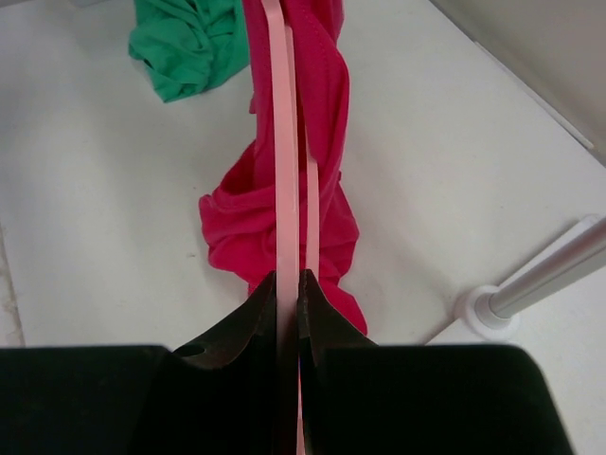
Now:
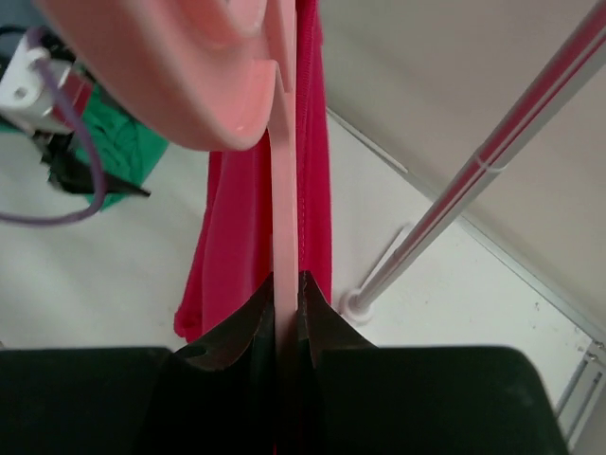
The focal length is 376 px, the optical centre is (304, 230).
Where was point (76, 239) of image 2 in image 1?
[125, 128]
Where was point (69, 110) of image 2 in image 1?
out of view
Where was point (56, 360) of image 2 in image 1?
on the gripper
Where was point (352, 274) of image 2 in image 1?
[486, 266]
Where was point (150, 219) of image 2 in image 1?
[219, 125]
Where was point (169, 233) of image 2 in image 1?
[238, 147]
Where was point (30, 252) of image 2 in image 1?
[71, 130]
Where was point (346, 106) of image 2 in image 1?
[516, 45]
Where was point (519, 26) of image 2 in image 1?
out of view
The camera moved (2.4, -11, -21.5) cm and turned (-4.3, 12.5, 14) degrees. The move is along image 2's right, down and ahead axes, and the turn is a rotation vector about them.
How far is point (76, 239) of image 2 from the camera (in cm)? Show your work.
Same point in image 1: (125, 128)
Lens distortion: small
Corrected for the turn = (125, 128) rotated by (4.3, -12.5, -14) degrees = (-22, 145)
Parallax in x = -22 - 76 = -98 px
Pixels from centre = -22 - 304 = -326 px
Depth = (focal length × move right - pixels from centre × move ahead) / parallax = (376 × 2.4 - (-326) × (-21.5)) / (-98) = (902.4 - 7009) / (-98) = -6106.6 / (-98) = 62.3 cm
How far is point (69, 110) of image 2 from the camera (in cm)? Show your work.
Same point in image 1: out of view, so can't triangulate
Depth ≈ 24.7 cm
